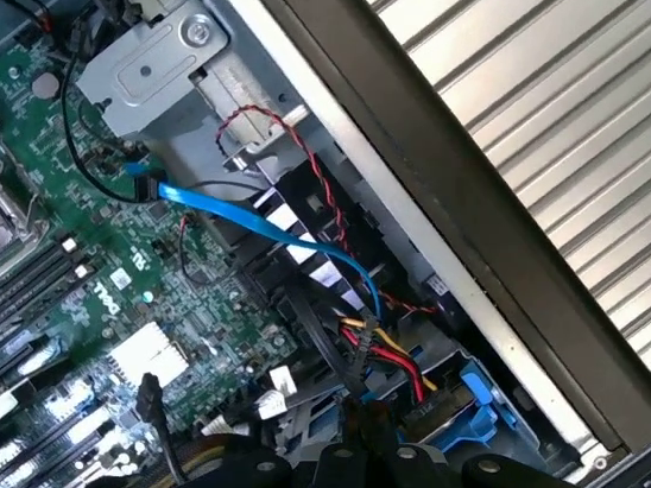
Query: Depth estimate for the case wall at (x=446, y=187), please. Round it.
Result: 19 cm
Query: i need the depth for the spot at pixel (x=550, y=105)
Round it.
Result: 36 cm
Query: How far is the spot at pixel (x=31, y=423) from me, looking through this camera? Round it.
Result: 35 cm
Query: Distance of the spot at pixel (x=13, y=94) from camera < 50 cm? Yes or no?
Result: yes
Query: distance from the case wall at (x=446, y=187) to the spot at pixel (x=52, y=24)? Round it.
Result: 32 cm
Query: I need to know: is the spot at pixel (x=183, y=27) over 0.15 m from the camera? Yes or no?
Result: yes
